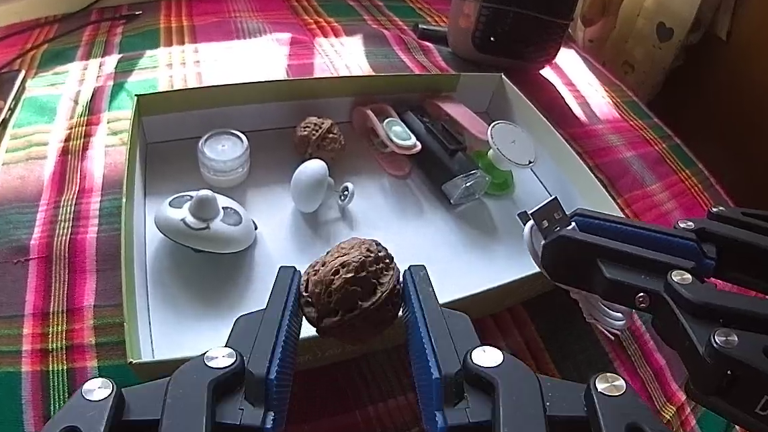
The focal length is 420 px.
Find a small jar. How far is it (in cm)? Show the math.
Pixel: (222, 150)
Opposite edges: (197, 158), (249, 158)
Span in pixels = 249 - 197 = 52 px
True span ≈ 2.6 cm
Distance = focal length × true span / span in pixels = 420 × 2.6 / 52 = 21.0 cm
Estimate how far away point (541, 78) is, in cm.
37.0
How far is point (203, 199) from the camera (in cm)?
16.5
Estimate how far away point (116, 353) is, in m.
0.138
